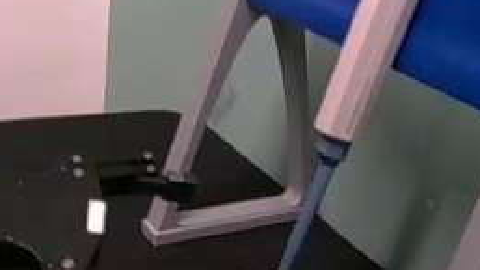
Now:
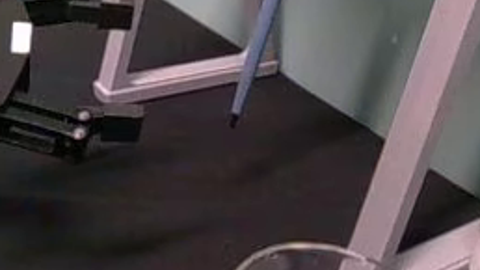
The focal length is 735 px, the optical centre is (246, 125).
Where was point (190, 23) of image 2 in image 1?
[234, 155]
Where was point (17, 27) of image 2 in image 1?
[93, 205]
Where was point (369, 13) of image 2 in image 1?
[407, 175]
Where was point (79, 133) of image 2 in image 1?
out of view
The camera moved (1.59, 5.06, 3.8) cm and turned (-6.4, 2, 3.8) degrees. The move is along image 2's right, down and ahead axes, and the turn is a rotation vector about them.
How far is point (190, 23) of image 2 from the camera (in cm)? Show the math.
In image 1: (234, 155)
Lens distortion: small
With the camera's turn undone = (234, 155) rotated by (6.4, -2, -3.8) degrees = (208, 74)
Shift in y = 74 − 23 = 51 px
Pixels from centre = 74 − 125 = -51 px
Depth = (focal length × move down − pixels from centre × move ahead) / shift = (735 × 5.06 − (-51) × 3.8) / 51 = (3719.1 − (-193.8)) / 51 = 3912.9 / 51 = 76.7 cm
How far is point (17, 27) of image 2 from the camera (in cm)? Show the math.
In image 1: (93, 205)
Lens distortion: small
With the camera's turn undone = (93, 205) rotated by (6.4, -2, -3.8) degrees = (70, 134)
Shift in y = 134 − 27 = 107 px
Pixels from centre = 134 − 125 = 9 px
Depth = (focal length × move down − pixels from centre × move ahead) / shift = (735 × 5.06 − 9 × 3.8) / 107 = (3719.1 − 34.2) / 107 = 3684.9 / 107 = 34.4 cm
